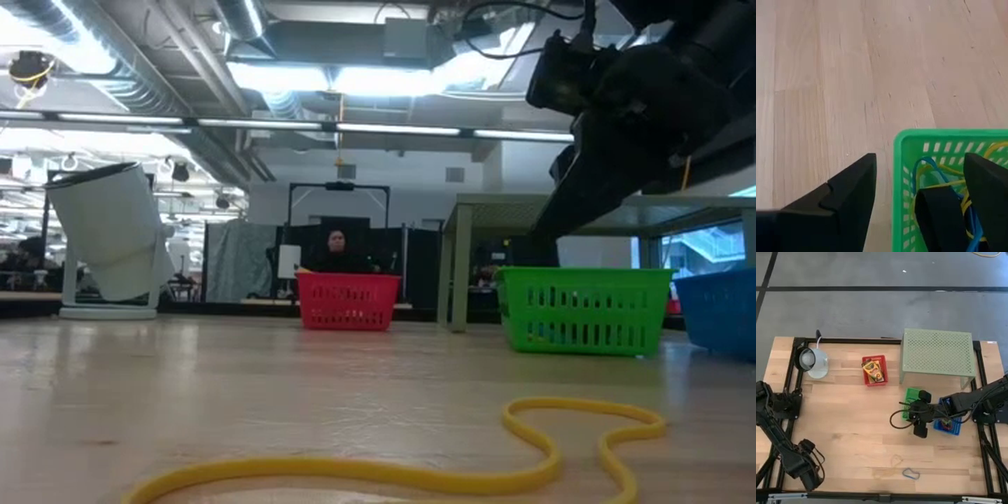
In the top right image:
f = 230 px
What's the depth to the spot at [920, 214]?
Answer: about 145mm
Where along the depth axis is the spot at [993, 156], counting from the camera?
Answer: about 152mm
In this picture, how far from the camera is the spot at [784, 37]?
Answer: about 243mm
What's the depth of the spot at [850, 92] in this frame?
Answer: about 212mm
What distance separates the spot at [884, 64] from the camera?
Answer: about 218mm
